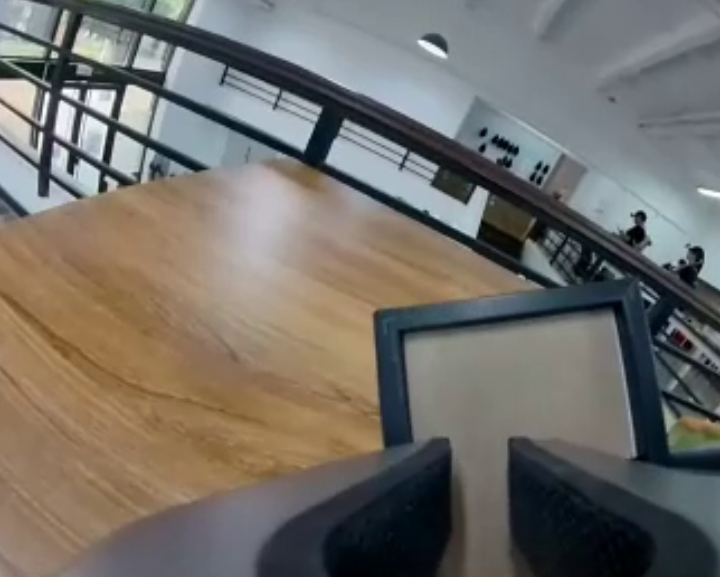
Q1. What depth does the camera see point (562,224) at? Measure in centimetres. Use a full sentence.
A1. Looking through the camera, point (562,224) is about 83.0cm away.

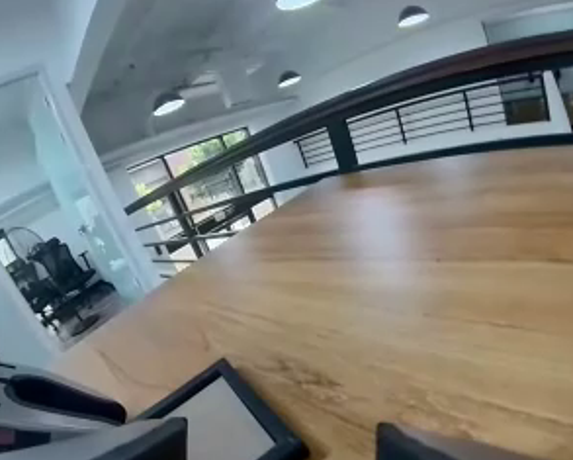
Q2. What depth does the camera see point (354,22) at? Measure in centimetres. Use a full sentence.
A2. Looking through the camera, point (354,22) is about 482.3cm away.

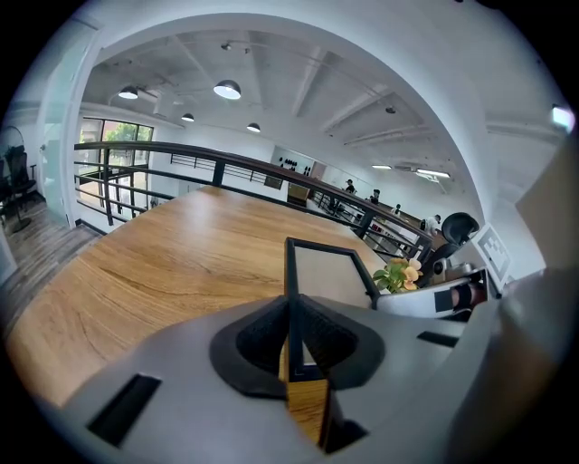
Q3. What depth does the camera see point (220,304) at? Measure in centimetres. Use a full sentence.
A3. Looking through the camera, point (220,304) is about 18.6cm away.

